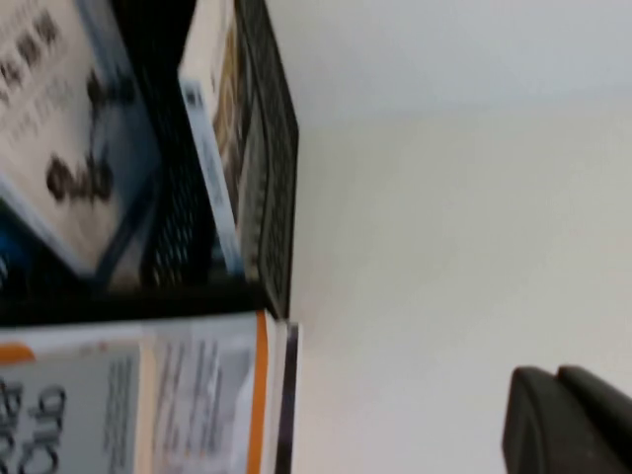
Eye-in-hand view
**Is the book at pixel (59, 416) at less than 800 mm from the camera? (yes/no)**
Yes.

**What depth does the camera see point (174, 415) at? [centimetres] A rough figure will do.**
Approximately 37 cm.

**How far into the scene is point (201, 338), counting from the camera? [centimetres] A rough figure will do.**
Approximately 40 cm.

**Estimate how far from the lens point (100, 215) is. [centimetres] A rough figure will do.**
Approximately 49 cm.

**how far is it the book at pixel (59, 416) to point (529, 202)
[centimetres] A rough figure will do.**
Approximately 40 cm.

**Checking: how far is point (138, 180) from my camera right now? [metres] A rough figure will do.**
Approximately 0.55 m.

